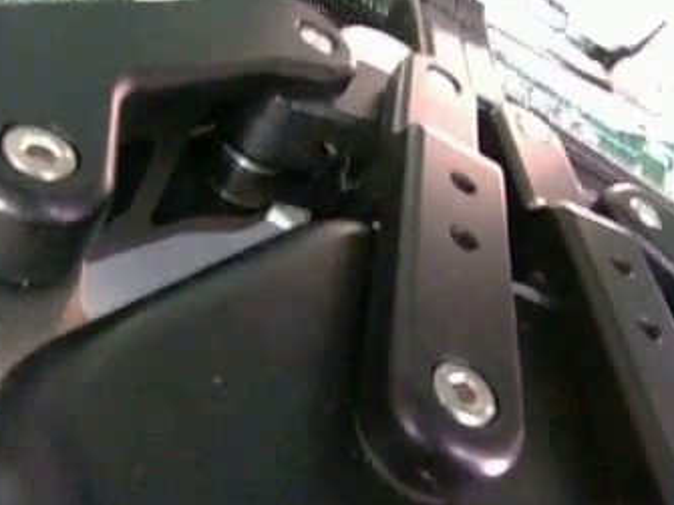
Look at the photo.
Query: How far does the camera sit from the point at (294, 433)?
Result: 6.1 centimeters.
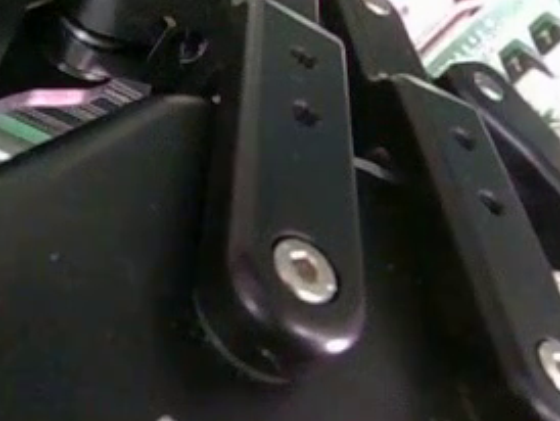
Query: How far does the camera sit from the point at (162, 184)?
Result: 7.2 centimeters.
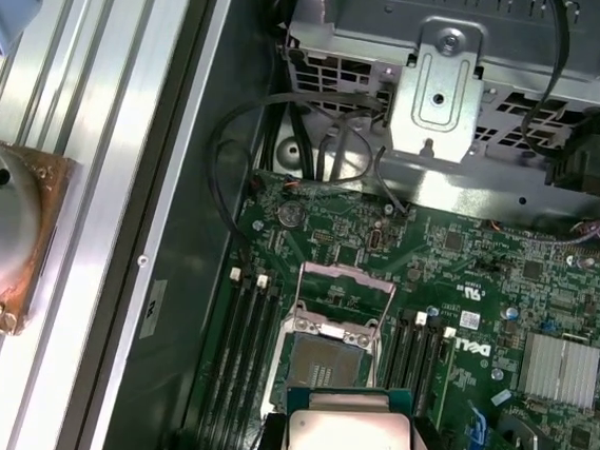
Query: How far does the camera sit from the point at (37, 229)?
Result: 34.6 centimeters.
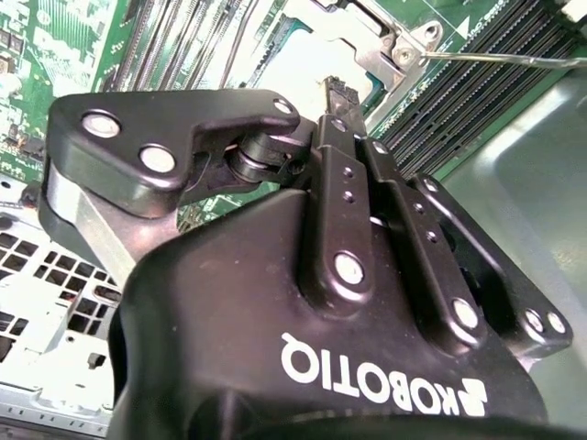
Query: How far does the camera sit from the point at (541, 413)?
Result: 6.7 centimeters.
